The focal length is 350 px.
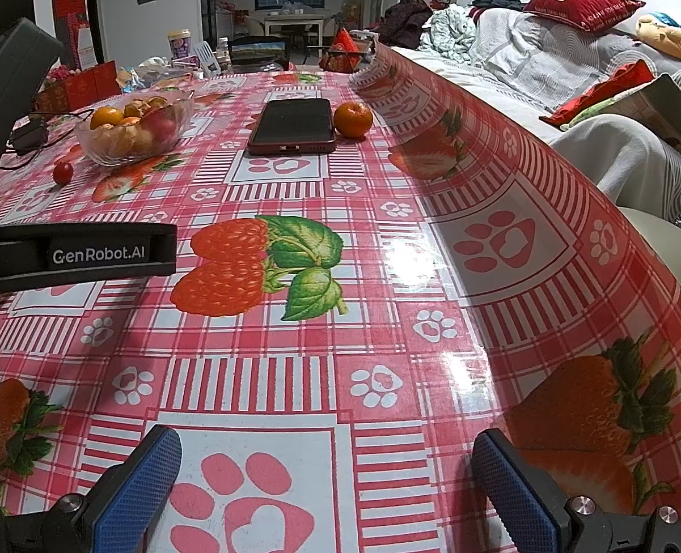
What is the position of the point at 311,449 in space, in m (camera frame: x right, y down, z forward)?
(-0.009, 0.056, 0.104)

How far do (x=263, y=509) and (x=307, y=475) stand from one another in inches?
0.72

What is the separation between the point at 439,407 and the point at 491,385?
0.025 metres

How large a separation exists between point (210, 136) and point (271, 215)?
172 millimetres

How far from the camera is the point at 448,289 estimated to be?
16.1 cm

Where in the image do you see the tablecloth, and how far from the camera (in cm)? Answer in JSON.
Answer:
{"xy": [520, 214], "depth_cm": 16.7}

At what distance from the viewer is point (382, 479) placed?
9.7cm

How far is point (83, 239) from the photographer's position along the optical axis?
0.084 metres

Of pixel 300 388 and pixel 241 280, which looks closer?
pixel 300 388

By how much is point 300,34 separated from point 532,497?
6.090m

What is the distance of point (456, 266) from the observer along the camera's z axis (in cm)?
17.4

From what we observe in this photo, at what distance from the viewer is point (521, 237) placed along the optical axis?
0.161m

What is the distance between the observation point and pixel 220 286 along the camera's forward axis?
0.159m

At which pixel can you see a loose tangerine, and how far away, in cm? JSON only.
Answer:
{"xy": [354, 119], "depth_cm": 28.8}

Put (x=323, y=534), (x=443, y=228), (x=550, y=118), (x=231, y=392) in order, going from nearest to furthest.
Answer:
(x=323, y=534)
(x=231, y=392)
(x=443, y=228)
(x=550, y=118)

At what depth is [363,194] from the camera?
8.90 inches

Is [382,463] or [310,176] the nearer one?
[382,463]

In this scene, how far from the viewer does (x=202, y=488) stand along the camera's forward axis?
91 millimetres

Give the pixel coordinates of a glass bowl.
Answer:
(177, 126)

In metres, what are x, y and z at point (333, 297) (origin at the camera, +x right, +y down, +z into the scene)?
(-0.003, 0.009, 0.155)

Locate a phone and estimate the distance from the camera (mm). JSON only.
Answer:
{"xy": [294, 124], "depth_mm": 305}
